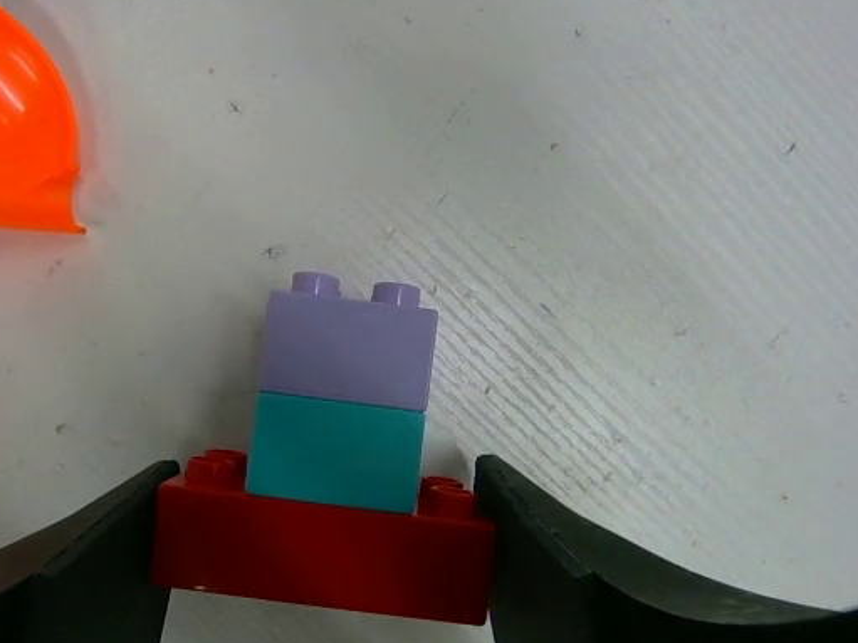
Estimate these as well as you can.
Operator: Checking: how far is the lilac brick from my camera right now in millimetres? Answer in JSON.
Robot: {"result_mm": 123}
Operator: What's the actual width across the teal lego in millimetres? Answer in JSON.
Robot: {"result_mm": 19}
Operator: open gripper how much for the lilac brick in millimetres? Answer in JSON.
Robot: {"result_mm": 18}
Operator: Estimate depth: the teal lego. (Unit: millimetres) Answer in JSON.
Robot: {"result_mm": 123}
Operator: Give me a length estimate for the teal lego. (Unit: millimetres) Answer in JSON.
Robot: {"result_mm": 31}
